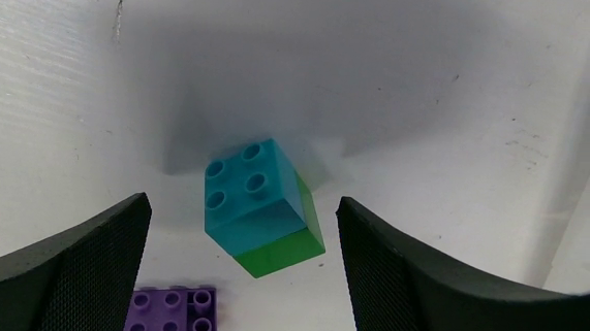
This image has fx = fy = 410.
- How close are the fingertips to the purple flat-topped brick at (166,320), distance-wise, in inches?
- ~3.9 in
- State the lateral offset of the light blue brick at (253,206) with respect to the gripper tips. I need it in inches.
- right 0.2 in
